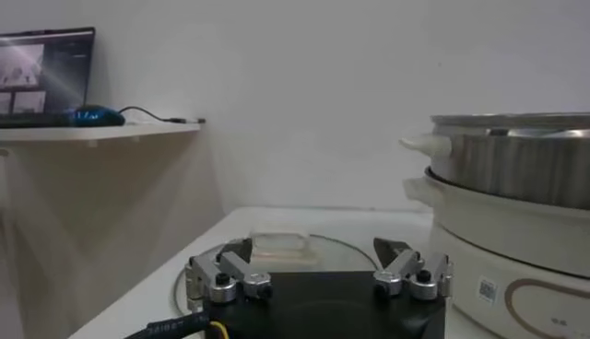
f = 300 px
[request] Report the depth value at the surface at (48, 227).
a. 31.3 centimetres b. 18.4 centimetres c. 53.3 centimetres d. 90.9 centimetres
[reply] d.
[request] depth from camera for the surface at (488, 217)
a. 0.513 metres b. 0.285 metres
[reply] b.
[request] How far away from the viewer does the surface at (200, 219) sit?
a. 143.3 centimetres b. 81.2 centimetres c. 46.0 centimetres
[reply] b.
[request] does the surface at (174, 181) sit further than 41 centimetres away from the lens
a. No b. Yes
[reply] b.
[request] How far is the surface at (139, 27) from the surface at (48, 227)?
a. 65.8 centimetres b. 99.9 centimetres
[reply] a.
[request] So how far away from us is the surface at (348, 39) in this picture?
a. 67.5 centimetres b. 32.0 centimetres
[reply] a.
